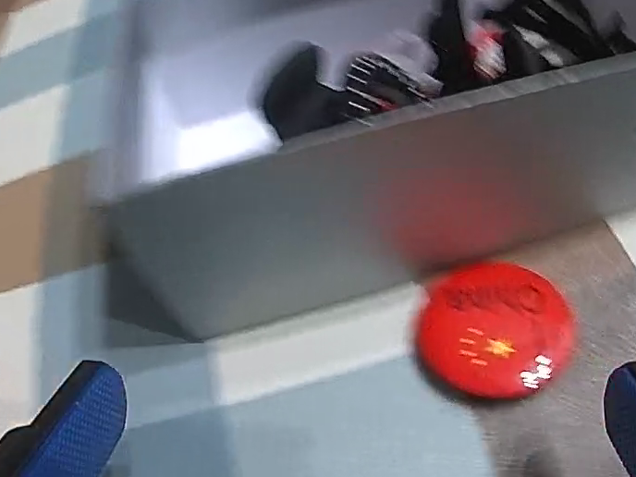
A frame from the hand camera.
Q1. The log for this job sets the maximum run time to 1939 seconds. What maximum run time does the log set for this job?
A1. 1939 seconds

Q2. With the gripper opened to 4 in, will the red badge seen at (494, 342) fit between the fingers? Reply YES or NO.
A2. YES

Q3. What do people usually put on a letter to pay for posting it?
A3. A postage stamp

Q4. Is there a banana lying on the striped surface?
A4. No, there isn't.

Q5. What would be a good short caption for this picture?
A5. Open box on a striped surface

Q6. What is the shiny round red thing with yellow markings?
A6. It looks like a round badge or magnet with a yellow star design.

